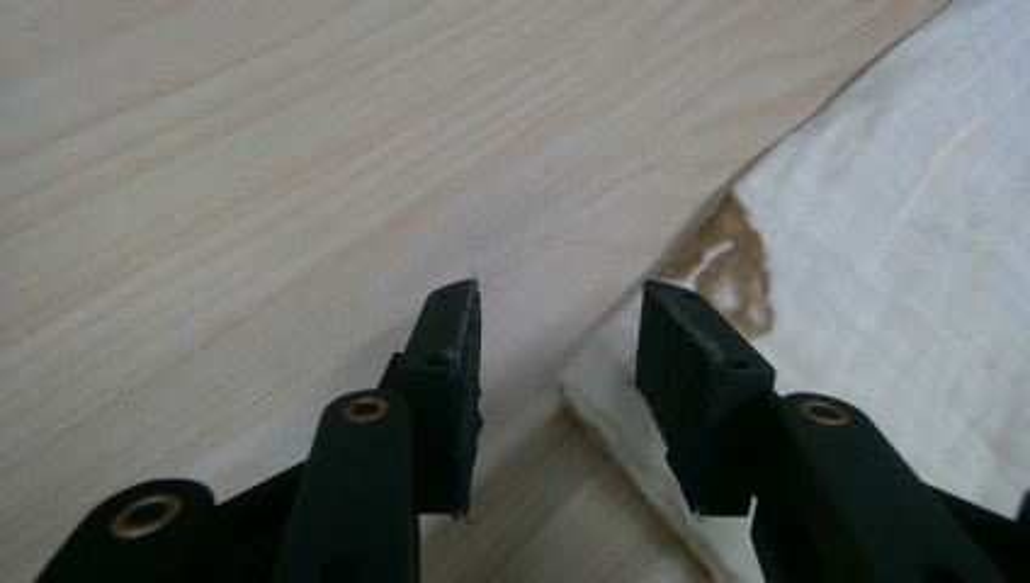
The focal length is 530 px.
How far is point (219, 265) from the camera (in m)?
0.130
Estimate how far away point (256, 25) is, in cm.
16.9
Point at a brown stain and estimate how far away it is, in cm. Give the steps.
Position in the image: (734, 278)
Opposite edges: (696, 234), (768, 296)
Span in pixels = √((768 - 696)² + (296 - 234)²) = 95 px
Real span ≈ 2.3 cm
Depth = focal length · real span / span in pixels = 530 · 2.3 / 95 = 12.8 cm
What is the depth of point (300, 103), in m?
0.155
